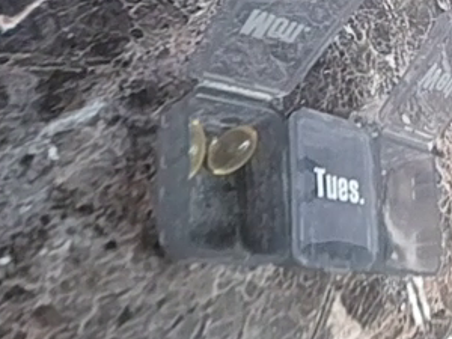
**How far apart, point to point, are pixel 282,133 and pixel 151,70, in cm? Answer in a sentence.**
The actual distance between pixel 282,133 and pixel 151,70 is close to 4.0 cm.

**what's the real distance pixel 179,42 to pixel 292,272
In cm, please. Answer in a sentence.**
In the real scene, pixel 179,42 and pixel 292,272 are separated by 7.2 cm, point to point.

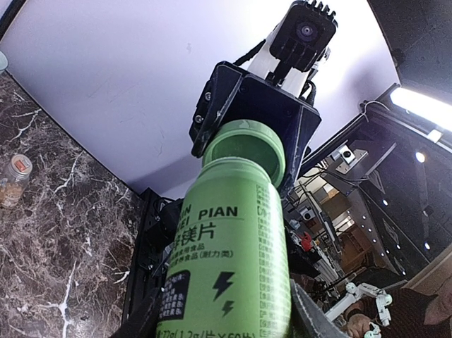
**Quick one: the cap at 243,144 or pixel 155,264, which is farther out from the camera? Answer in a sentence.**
Of pixel 155,264 and the cap at 243,144, the one farther from the camera is pixel 155,264.

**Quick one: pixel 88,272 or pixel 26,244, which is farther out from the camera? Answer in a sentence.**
Of pixel 26,244 and pixel 88,272, the more remote from the camera is pixel 88,272.

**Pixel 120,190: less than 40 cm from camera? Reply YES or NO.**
NO

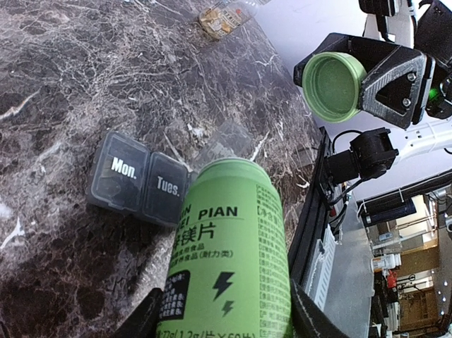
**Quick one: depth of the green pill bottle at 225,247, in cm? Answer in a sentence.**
The green pill bottle at 225,247 has a depth from the camera of 7.7 cm.

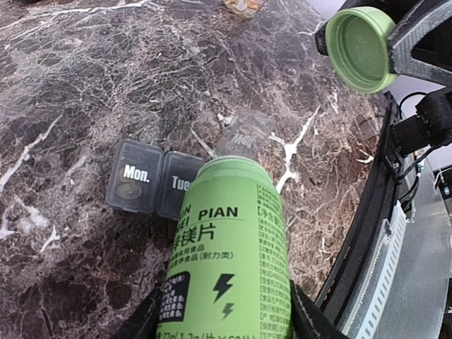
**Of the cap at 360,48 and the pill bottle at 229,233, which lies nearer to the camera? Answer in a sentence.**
Of the two, the cap at 360,48 and the pill bottle at 229,233, the one nearest the camera is the pill bottle.

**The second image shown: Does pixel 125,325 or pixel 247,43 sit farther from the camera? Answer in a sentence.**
Between pixel 125,325 and pixel 247,43, the greater distance from the camera belongs to pixel 247,43.

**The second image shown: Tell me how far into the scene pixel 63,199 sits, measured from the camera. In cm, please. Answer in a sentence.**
Along the camera's viewing axis, pixel 63,199 is 43.3 cm out.

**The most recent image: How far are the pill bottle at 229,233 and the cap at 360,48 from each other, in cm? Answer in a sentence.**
The pill bottle at 229,233 and the cap at 360,48 sit about 13.3 cm from each other.

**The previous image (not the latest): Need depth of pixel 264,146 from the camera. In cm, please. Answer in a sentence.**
Pixel 264,146 has a depth from the camera of 30.1 cm.

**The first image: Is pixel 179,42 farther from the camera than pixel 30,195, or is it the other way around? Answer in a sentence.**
Between pixel 179,42 and pixel 30,195, the greater distance from the camera belongs to pixel 179,42.

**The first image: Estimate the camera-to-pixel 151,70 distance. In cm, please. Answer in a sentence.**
From the lens, pixel 151,70 is about 13.8 cm away.

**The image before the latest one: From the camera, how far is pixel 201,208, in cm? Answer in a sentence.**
In camera coordinates, pixel 201,208 has a depth of 9.3 cm.

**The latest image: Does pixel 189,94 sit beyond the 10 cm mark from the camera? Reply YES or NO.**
YES

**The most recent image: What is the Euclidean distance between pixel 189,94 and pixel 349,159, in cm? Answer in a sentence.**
The vector from pixel 189,94 to pixel 349,159 has a length of 21.2 cm.

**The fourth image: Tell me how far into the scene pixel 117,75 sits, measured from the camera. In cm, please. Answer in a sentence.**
The distance between the lens and pixel 117,75 is 16.6 cm.

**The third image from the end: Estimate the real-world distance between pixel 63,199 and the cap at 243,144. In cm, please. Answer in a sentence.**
The direct distance between pixel 63,199 and the cap at 243,144 works out to 45.6 cm.

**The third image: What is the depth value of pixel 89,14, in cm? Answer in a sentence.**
The camera is separated from pixel 89,14 by 15.1 cm.

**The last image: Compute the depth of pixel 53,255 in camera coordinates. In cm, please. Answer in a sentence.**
Pixel 53,255 is at a depth of 11.0 cm.

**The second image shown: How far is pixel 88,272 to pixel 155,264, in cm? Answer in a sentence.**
Pixel 155,264 lies at a distance from pixel 88,272 of about 18.6 cm.

